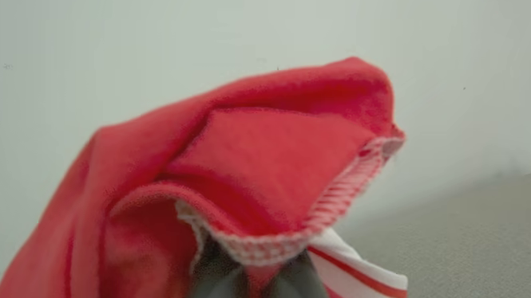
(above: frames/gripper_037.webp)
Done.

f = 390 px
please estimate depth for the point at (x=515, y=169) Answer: 1279 mm
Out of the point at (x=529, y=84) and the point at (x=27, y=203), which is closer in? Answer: The point at (x=27, y=203)
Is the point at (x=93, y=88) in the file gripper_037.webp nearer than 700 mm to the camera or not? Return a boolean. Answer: True
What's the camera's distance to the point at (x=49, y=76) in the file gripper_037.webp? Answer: 419 mm
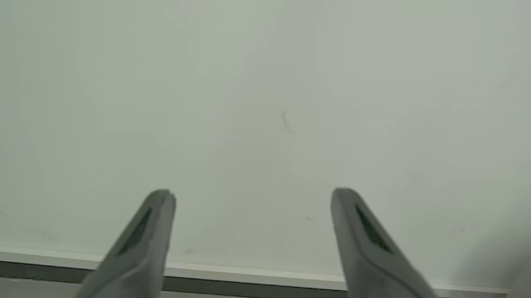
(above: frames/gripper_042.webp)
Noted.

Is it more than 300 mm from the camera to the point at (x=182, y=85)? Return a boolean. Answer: True
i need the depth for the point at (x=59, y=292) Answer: 669 mm
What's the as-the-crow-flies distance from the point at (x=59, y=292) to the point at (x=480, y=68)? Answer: 787 mm
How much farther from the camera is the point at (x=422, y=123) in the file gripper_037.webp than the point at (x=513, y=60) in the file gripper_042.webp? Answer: 297 mm
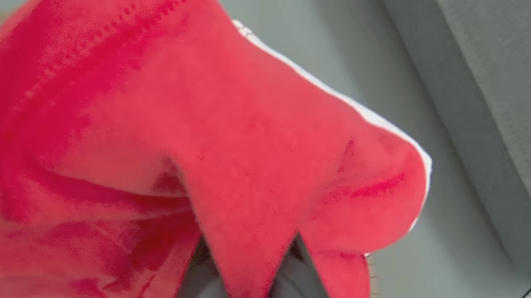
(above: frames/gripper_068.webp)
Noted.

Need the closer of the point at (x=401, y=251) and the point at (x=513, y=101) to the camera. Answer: The point at (x=513, y=101)
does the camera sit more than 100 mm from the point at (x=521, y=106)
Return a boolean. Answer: True
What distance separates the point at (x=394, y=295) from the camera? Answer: 398 mm
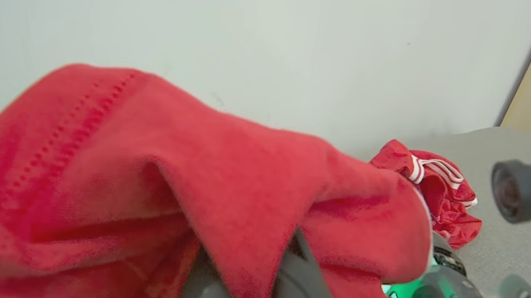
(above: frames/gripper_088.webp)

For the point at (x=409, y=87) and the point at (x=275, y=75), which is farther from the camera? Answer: The point at (x=409, y=87)
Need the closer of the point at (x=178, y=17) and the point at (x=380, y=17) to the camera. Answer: The point at (x=178, y=17)
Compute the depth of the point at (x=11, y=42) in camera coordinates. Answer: 434 mm
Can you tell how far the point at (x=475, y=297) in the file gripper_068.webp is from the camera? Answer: 434 mm
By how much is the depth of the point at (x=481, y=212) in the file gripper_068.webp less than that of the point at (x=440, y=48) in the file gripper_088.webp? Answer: 602 mm
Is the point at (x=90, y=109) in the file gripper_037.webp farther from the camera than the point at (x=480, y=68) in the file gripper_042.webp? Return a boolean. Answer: False
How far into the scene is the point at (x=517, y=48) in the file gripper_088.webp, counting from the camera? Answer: 1457 mm
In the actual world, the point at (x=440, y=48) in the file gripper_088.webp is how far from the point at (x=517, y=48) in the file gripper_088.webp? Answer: 598 mm
